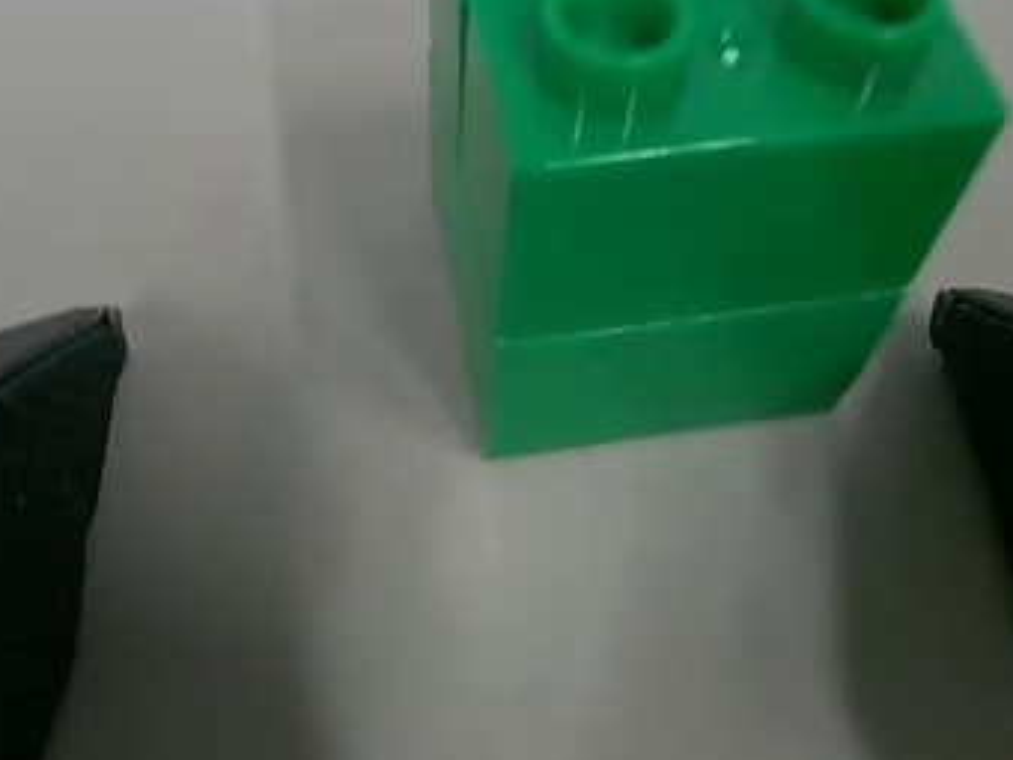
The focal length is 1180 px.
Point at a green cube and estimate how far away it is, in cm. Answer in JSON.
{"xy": [719, 111], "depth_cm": 7.2}
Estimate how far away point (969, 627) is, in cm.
9.2
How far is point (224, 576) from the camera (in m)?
0.094
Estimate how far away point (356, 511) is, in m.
0.098
